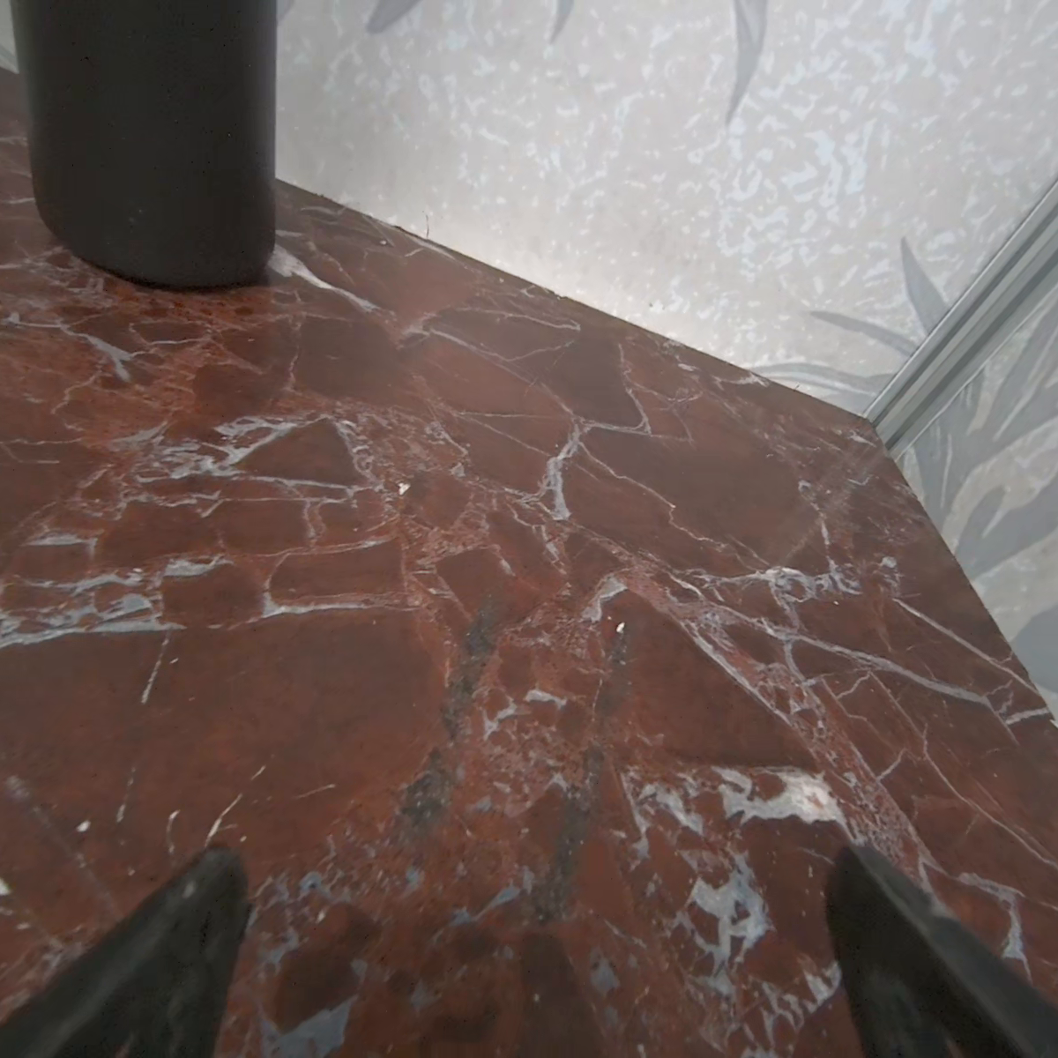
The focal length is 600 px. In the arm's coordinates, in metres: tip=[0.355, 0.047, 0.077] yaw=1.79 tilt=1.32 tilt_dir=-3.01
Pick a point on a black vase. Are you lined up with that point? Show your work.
Black vase: at (149, 78)
Where the gripper would land if it went straight down: (429, 992)
Gap right in the picture ≈ -0.157 m
Gap up in the picture ≈ 0.246 m
Picture right, in the arm's axes = (cos(yaw), sin(yaw)) = (cos(1.79), sin(1.79)) = (-0.217, 0.976)
Picture up, in the arm's axes = (-sin(yaw), cos(yaw)) = (-0.976, -0.217)
Move = gap right × picture right + gap up × picture up = -0.157 × (-0.217, 0.976) + 0.246 × (-0.976, -0.217) = (-0.206, -0.207) m
Target = tip + move = (0.355, 0.047) + (-0.206, -0.207) = (0.149, -0.160) m
Length of the move = √((-0.206)² + (-0.207)²) = 0.292 m
Lined up (within 0.02 m)? 0.292 ≥ 0.02, so no
